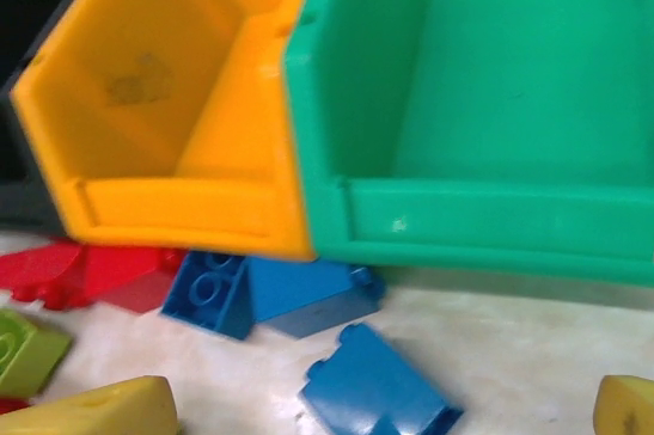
(1) Give the along-axis distance from the fingertip plane to the blue lego located at (373,402). (in cm)
Solution: Around 3.6 cm forward.
(2) How far do the arm's fingertips sit from the lime green lego located at (32,348) in cm?
Solution: 20.2 cm, roughly.
(3) How far apart are the jaw tips and the small blue brick located at (301,300) in cm?
Solution: 7.9 cm away.
(4) From the wrist camera, does the yellow-orange container located at (150,100) show up left or right of the gripper?
Solution: I'd say left.
(5) how far forward along the approach axis is the yellow-orange container located at (150,100) relative to the finger tips
(in cm)
Solution: About 16.5 cm along the axis.
